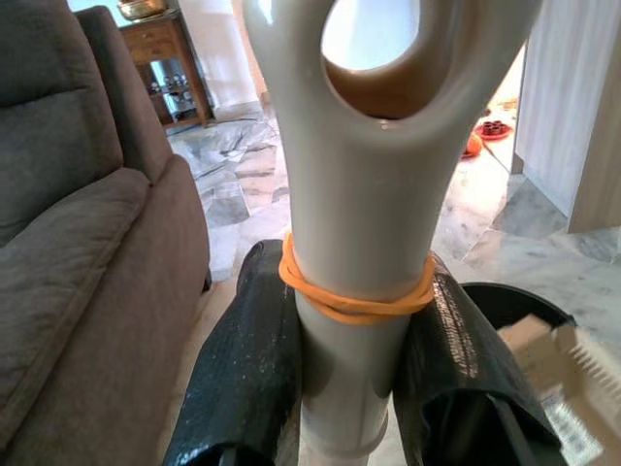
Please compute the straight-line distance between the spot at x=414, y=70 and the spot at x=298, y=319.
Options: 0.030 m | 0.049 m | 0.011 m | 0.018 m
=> 0.049 m
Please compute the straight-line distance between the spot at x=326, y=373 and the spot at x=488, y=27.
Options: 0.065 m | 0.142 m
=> 0.065 m
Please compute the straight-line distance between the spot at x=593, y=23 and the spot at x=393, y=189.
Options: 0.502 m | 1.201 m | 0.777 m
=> 1.201 m
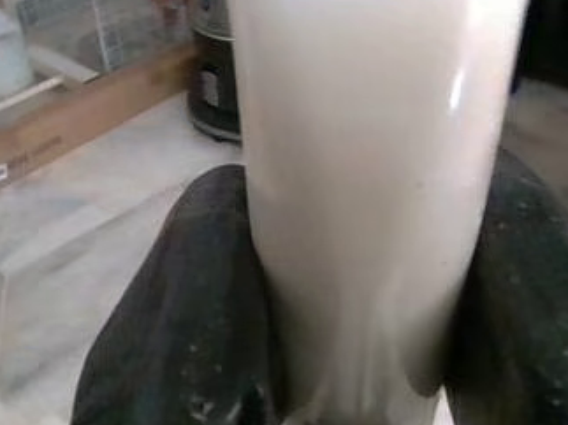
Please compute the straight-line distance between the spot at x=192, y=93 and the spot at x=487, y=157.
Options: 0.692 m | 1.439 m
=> 1.439 m
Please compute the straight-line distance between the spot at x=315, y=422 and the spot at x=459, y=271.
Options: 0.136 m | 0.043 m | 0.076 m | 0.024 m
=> 0.024 m
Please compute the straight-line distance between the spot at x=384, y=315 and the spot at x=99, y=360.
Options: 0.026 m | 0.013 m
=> 0.026 m
